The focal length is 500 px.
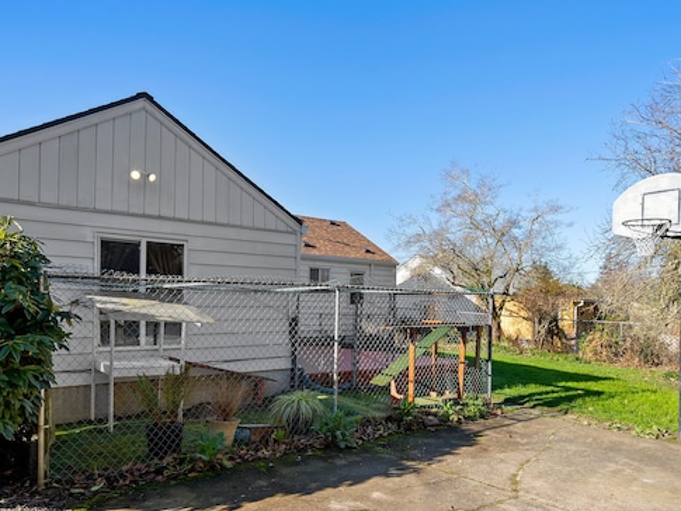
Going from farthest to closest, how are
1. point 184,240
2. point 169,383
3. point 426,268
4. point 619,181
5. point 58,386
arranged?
point 426,268, point 619,181, point 184,240, point 58,386, point 169,383

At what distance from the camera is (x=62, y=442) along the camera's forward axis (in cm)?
571

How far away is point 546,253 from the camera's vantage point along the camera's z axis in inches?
896

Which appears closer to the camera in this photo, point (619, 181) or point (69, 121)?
point (69, 121)

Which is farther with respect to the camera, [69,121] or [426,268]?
[426,268]

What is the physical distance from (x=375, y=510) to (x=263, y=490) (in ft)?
3.38

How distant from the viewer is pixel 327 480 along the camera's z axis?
15.5ft

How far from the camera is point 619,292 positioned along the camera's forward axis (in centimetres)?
1385

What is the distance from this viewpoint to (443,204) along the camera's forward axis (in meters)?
23.7

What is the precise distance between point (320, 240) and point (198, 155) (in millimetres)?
11361

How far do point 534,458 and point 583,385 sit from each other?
625 cm

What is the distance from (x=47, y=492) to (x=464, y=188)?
21.6 meters

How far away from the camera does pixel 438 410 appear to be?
24.6 feet

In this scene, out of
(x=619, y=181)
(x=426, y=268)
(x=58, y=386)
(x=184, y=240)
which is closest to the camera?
(x=58, y=386)

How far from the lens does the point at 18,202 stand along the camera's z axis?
6405 mm

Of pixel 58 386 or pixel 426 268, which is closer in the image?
pixel 58 386

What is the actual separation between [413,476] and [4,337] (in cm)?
385

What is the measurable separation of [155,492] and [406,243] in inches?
814

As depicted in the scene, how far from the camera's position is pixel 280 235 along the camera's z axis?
9279 mm

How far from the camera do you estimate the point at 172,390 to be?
4916 millimetres

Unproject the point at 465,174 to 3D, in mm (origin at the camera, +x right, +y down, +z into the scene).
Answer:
(5723, -3735, 23695)

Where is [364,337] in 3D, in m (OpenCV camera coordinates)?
(0.65, 2.34, 14.28)

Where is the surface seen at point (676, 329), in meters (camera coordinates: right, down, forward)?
(8.50, 1.88, 13.42)
